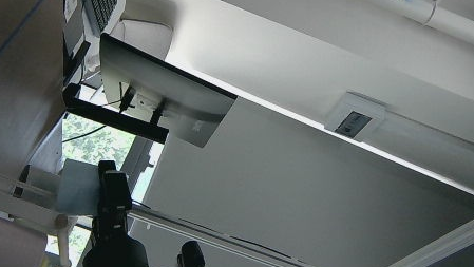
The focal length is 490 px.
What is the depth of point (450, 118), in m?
2.65
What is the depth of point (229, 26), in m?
2.53
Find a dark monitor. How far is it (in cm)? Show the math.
Position in the image: (189, 106)
Endpoints: (100, 66), (220, 123)
Size in the image = √((220 - 100)² + (123 - 66)²) = 133 px
True size ≈ 31.2 cm
Distance from the camera = focal length · true size / size in the image = 490 · 31.2 / 133 = 114.9 cm
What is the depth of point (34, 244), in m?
0.58
